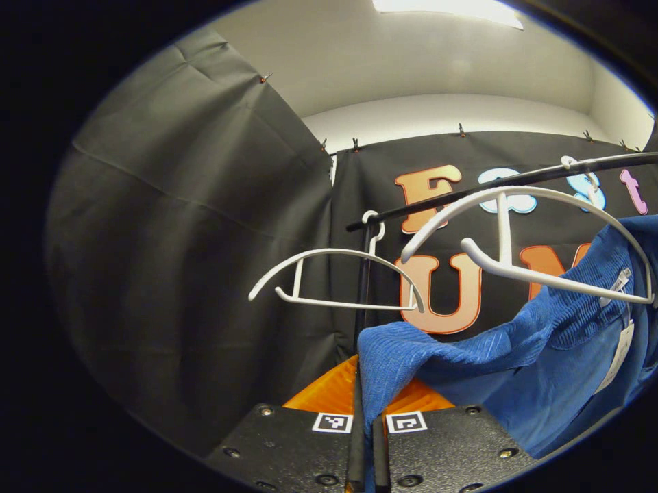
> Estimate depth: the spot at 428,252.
approx. 0.660 m
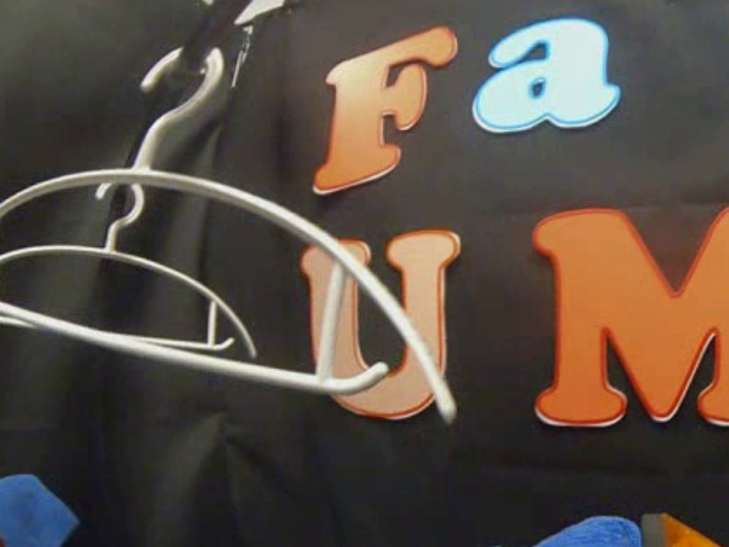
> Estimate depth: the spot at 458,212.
approx. 0.877 m
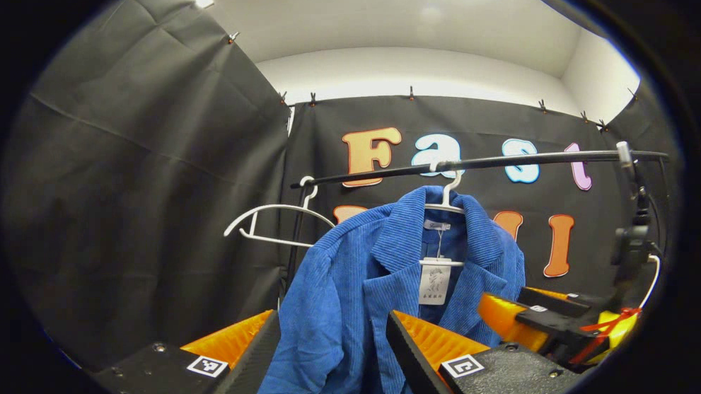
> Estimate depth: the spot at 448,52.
approx. 1.508 m
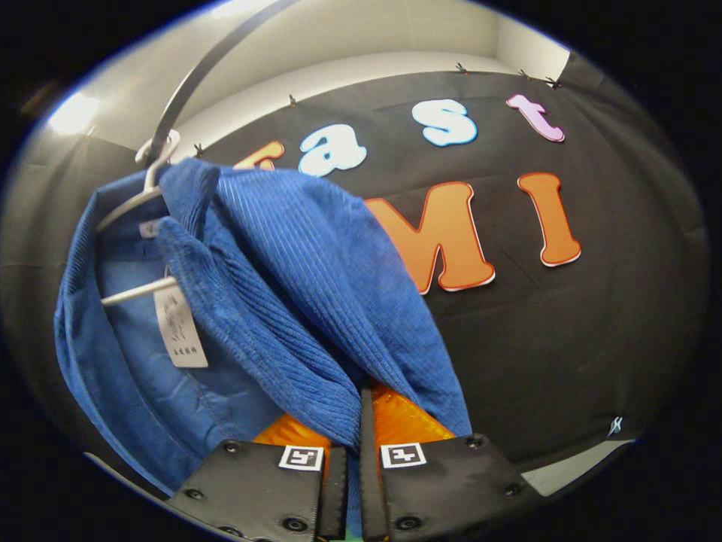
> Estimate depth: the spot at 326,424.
approx. 0.083 m
